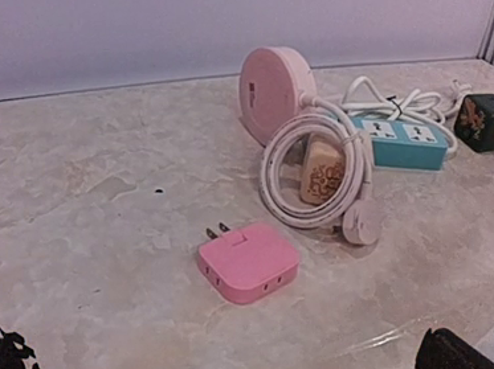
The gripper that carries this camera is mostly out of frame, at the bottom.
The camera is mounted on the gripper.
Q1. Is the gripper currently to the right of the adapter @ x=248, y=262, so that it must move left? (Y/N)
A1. N

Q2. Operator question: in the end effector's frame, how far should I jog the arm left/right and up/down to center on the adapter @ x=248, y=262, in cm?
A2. 2.2 to the right / 13.6 down

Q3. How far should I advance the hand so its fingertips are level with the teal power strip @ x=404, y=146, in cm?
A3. 34.6

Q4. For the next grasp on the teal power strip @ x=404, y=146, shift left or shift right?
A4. right

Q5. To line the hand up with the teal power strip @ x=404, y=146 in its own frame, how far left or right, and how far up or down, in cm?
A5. 19.7 to the right / 12.7 down

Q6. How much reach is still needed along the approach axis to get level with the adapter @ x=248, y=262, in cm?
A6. 18.7

